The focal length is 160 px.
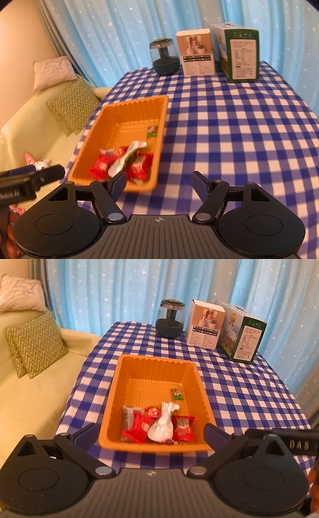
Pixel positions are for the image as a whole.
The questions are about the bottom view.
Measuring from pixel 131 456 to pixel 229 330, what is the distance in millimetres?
604

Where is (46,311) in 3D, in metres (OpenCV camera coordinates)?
(-0.872, -0.596, 0.921)

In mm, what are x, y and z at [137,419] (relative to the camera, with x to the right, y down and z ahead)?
(-41, 59, 304)

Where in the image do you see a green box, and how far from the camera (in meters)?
(240,333), 0.541 meters

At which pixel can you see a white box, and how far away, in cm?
[206,324], 61.0 cm

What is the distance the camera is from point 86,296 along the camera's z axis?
97.0cm

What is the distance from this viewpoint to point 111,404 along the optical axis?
0.985 feet

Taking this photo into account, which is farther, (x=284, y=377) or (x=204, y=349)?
(x=284, y=377)

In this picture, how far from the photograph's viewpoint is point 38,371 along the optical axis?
865 mm

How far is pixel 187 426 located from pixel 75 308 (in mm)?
1226

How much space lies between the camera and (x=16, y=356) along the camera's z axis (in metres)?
0.761

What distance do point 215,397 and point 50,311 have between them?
4.197 ft

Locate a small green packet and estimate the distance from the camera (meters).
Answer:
[177, 394], 0.425 meters

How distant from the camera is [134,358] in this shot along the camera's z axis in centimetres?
42.9

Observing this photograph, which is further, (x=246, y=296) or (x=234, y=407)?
(x=246, y=296)

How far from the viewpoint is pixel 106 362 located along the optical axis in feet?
1.629

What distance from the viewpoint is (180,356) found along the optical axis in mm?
594

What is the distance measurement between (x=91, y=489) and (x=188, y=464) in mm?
289

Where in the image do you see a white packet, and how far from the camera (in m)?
(163, 425), 0.320 m

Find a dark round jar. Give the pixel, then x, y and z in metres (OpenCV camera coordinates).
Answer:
[170, 318], at (0.048, -0.301, 0.656)

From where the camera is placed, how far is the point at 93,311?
1.027 meters

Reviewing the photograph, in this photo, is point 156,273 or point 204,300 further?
point 204,300

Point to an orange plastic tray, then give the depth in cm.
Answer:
(116, 386), 34.3 cm
